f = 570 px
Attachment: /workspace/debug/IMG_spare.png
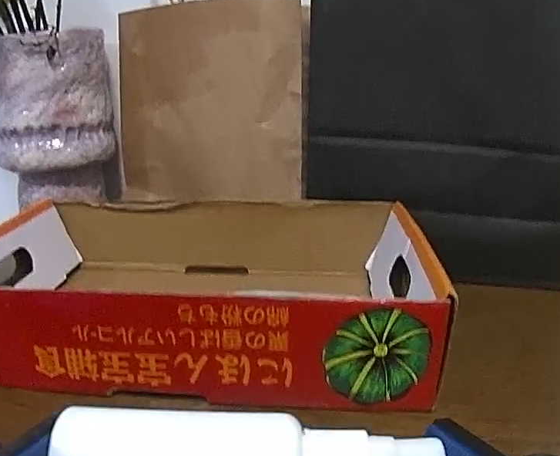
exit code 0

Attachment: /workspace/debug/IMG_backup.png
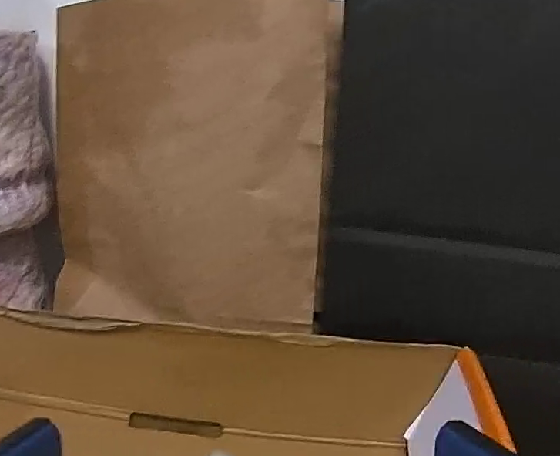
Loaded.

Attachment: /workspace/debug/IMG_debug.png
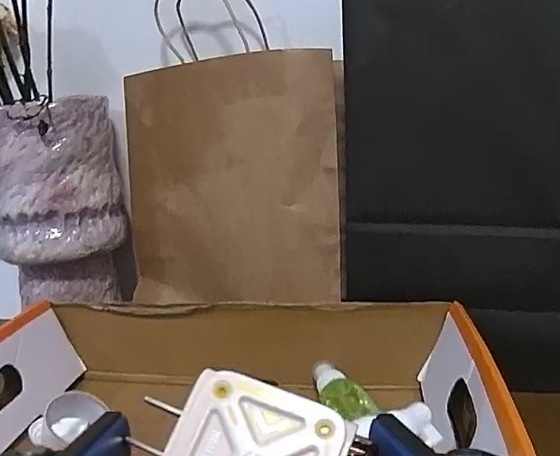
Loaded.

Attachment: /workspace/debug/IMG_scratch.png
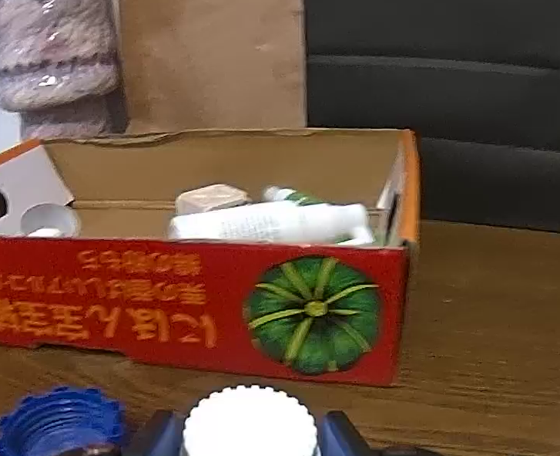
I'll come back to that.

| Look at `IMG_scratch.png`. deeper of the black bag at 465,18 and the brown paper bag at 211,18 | brown paper bag |
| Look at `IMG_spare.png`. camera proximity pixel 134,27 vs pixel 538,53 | pixel 538,53 |
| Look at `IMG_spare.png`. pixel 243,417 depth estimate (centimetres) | 12.2 |
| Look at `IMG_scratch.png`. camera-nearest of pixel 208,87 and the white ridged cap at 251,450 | white ridged cap at 251,450 |
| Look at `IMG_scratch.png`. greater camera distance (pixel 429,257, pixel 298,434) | pixel 429,257 |
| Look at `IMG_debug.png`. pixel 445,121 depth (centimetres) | 39.9 |
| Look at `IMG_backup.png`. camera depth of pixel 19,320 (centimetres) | 32.1 |
